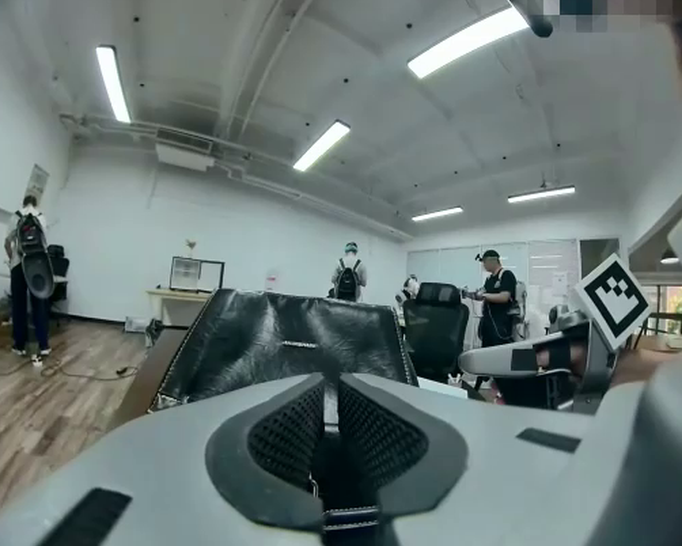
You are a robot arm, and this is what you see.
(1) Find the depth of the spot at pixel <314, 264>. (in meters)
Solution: 4.44 meters
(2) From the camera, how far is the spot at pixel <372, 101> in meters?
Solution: 2.44 meters
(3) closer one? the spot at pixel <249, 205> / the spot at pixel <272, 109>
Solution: the spot at pixel <272, 109>
